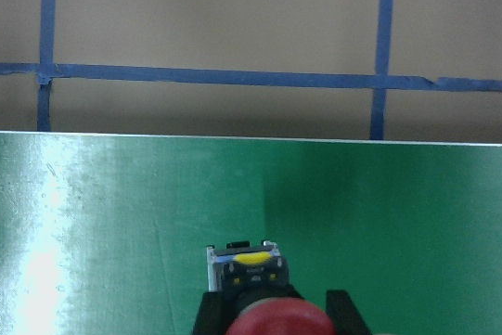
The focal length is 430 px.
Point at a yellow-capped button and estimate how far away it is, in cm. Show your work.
Pixel: (253, 258)
Edge pixels: (234, 260), (270, 257)
Size in pixels = √((270 − 234)² + (260 − 257)²) = 36 px
True size ≈ 1.5 cm
Depth = focal length × true size / size in pixels = 430 × 1.5 / 36 = 17.9 cm
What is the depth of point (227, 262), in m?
0.175
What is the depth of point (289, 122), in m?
0.317
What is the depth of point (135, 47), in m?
0.312
